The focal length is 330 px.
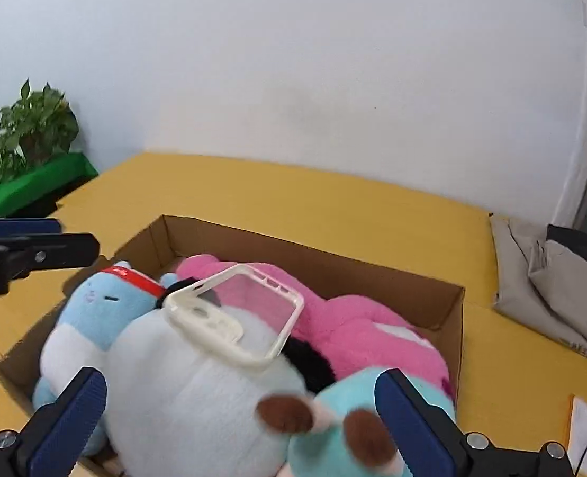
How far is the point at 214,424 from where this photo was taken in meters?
0.15

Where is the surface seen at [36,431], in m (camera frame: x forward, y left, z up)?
(0.052, 0.064, -0.048)

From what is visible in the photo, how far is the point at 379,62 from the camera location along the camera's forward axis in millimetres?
655

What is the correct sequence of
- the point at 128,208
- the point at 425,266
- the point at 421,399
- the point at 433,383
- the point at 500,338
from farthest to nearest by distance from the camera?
the point at 128,208 > the point at 425,266 > the point at 500,338 > the point at 433,383 > the point at 421,399

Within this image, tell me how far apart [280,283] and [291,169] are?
0.57 m

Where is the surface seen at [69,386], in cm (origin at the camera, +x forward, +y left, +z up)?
(7.6, 6.9, -4.6)

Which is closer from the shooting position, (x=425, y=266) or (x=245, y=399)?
(x=245, y=399)

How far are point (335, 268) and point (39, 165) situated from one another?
124.6 cm

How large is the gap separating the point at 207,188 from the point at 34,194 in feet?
2.46

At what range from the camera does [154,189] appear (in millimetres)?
747

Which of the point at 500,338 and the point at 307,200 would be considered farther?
the point at 307,200

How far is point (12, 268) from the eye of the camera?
0.336 feet

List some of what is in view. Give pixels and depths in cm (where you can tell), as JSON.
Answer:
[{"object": "cardboard box", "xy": [452, 313], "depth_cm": 36.0}, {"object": "red headband", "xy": [137, 280], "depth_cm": 28.7}, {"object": "pink plush", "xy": [367, 329], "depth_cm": 27.6}, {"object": "black ear", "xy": [309, 362], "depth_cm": 20.2}, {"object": "white phone case", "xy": [235, 313]}, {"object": "grey cloth bag", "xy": [563, 291]}]

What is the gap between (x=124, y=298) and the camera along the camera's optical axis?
0.27 metres

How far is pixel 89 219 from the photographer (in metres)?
0.63

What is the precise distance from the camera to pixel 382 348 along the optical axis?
24.3 cm

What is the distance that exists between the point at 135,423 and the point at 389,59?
785mm

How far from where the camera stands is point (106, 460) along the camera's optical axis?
0.23 metres
